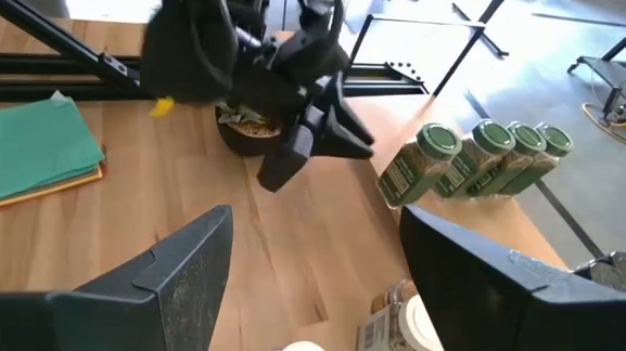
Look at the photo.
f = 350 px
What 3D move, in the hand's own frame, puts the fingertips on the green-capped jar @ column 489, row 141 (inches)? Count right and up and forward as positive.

(+8.3, -2.3, +10.4)

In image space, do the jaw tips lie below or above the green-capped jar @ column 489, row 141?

below

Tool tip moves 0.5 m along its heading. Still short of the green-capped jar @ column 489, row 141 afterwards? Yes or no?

no

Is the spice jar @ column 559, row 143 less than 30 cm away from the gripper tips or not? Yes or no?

no

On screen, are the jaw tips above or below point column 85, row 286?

above

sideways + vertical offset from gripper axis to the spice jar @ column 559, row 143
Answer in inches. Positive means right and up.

(+11.9, -2.7)

